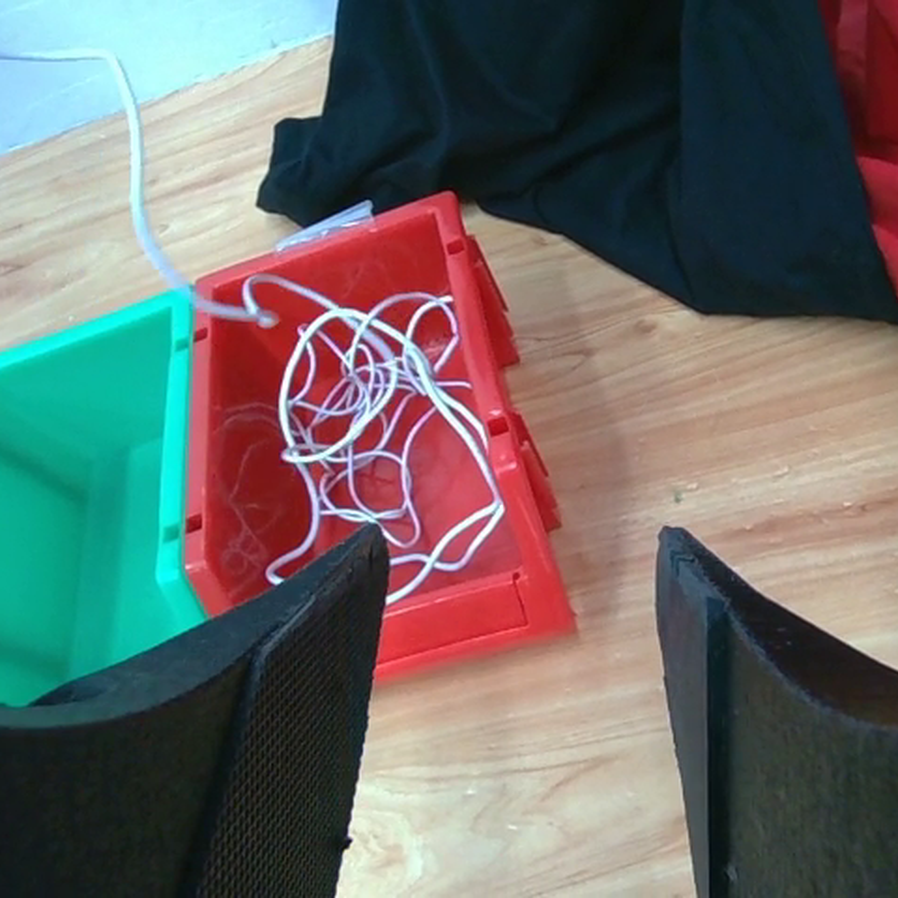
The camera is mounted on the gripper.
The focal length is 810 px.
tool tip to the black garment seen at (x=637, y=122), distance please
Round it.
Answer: The fingertips are 32 centimetres from the black garment seen at (x=637, y=122).
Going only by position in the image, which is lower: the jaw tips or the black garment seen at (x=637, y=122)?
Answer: The jaw tips are lower in the image.
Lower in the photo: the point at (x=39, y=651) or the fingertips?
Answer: The point at (x=39, y=651) is lower in the photo.
